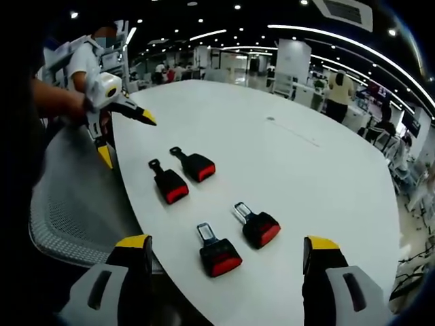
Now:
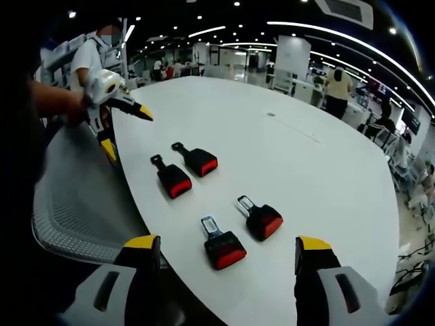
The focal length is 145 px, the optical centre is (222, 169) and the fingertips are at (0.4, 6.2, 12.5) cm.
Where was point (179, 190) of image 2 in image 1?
[176, 196]
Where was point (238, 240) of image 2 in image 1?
[234, 248]
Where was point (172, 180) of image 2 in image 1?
[169, 185]
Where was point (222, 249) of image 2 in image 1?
[217, 256]
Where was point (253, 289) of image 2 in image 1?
[248, 296]
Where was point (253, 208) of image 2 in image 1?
[250, 215]
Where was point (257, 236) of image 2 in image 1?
[254, 244]
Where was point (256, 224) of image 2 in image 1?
[253, 232]
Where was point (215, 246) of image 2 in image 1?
[210, 253]
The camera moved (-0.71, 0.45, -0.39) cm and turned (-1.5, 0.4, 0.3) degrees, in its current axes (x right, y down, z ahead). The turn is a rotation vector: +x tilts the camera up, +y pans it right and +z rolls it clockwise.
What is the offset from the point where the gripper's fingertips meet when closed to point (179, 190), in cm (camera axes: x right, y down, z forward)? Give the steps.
In image 1: (176, 196)
Lens distortion: small
Corrected for the turn = (176, 196) rotated by (1.5, -0.4, -0.3) degrees = (175, 192)
Parallax in x = 175 - 179 = -4 px, too small to triangulate
Estimated depth ≈ 27.1 cm
Right of the camera ≈ -8.2 cm
Down from the camera ≈ 4.2 cm
From the fingertips = (right, down, depth) - fingertips = (-8.2, 4.2, 27.1) - (0.4, 6.2, 12.5) = (-8.6, -2.0, 14.6) cm
Between the fingers? no
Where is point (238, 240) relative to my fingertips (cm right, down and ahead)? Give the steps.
In image 1: (234, 248)
Lens distortion: too large to triangulate
Estimated depth ≈ 20.0 cm
Right of the camera ≈ 2.6 cm
Down from the camera ≈ 10.9 cm
From the fingertips = (right, down, depth) - fingertips = (2.6, 10.9, 20.0) - (0.4, 6.2, 12.5) = (2.2, 4.7, 7.5) cm
Between the fingers? no
